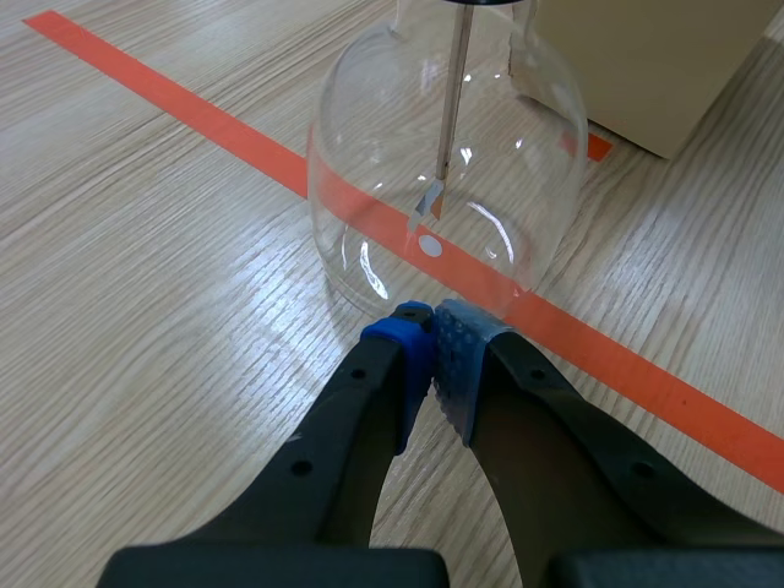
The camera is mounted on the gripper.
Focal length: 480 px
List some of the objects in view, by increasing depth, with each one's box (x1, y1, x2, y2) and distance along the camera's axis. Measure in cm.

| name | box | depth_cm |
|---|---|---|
| orange tape strip | [26, 11, 784, 492] | 16.9 |
| cardboard box | [534, 0, 784, 158] | 22.8 |
| orange tape strip | [587, 134, 612, 162] | 25.5 |

